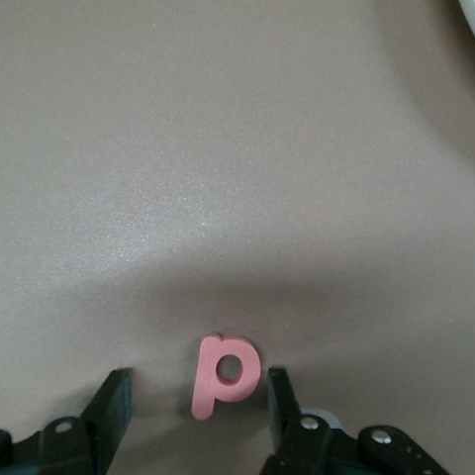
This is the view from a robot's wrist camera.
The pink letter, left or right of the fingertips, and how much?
Lining my fingers up with the pink letter takes a sideways move of 0.005 metres to the right.
